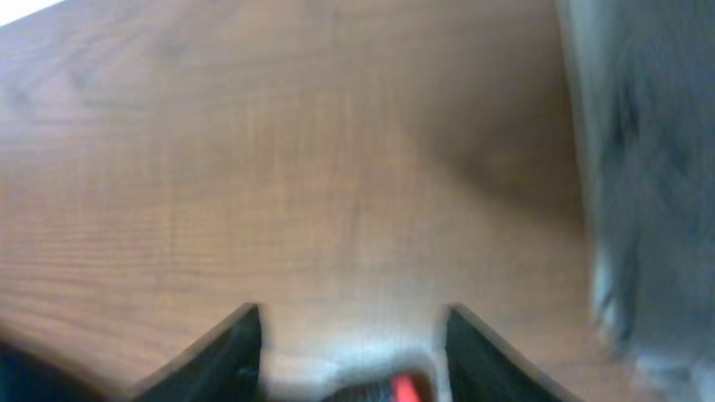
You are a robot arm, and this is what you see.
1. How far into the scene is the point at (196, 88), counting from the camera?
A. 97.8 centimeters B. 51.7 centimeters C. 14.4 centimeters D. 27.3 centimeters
D
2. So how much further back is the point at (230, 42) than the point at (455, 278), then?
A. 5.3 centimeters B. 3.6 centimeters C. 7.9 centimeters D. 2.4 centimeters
C
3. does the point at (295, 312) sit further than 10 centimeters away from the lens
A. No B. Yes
B
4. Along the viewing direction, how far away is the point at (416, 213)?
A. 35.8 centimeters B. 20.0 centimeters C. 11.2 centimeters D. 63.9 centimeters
B
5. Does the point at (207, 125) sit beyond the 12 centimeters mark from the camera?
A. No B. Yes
B
